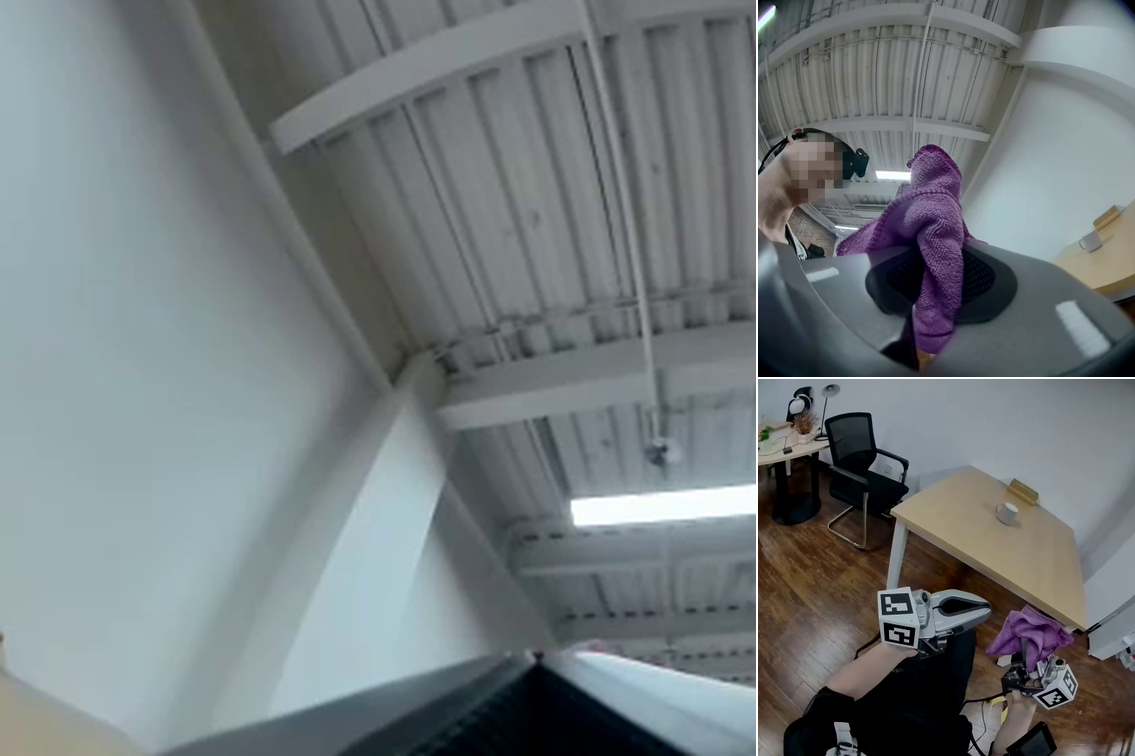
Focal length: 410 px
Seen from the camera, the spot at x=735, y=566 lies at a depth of 2.4 m.
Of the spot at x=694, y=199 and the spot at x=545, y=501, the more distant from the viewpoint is the spot at x=545, y=501.
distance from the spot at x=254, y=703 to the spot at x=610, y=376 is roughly 2.0 m
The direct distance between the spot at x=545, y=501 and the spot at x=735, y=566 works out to 1.9 m.
